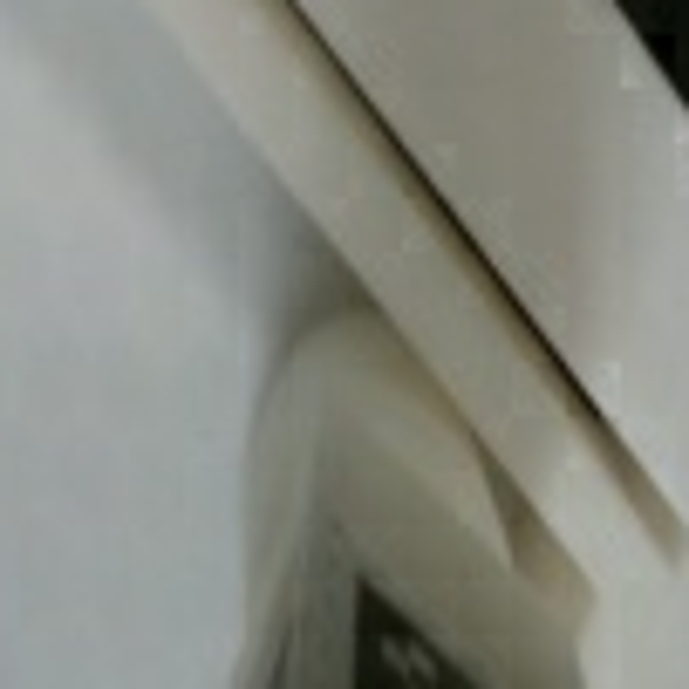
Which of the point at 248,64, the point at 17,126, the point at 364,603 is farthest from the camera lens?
the point at 17,126

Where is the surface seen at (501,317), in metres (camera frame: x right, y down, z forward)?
(0.018, -0.002, 0.123)

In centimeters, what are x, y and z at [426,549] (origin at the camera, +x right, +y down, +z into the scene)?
(0.8, 1.2, 10.9)

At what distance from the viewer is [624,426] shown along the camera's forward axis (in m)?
0.126

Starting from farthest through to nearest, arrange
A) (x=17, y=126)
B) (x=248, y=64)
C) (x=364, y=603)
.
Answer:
1. (x=17, y=126)
2. (x=248, y=64)
3. (x=364, y=603)

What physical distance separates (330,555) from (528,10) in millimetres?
43

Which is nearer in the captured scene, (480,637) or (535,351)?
(480,637)

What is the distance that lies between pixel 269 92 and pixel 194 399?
3.9cm

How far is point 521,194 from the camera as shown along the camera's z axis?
0.120 m

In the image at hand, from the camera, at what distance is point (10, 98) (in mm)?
139

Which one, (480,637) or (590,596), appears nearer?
(480,637)

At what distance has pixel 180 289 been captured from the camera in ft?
0.475

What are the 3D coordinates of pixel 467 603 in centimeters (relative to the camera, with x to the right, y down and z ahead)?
(1.2, 1.5, 10.6)

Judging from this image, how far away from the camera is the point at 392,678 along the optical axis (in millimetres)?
85

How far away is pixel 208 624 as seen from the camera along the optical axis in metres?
0.153

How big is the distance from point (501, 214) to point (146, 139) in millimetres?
48

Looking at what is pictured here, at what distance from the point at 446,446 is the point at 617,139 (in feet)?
0.091

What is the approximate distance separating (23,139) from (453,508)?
6.2 cm

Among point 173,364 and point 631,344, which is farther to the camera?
point 173,364

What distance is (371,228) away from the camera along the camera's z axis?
0.392ft

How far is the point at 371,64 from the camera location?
11.6cm

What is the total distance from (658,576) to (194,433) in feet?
0.204

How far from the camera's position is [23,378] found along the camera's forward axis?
0.145 meters
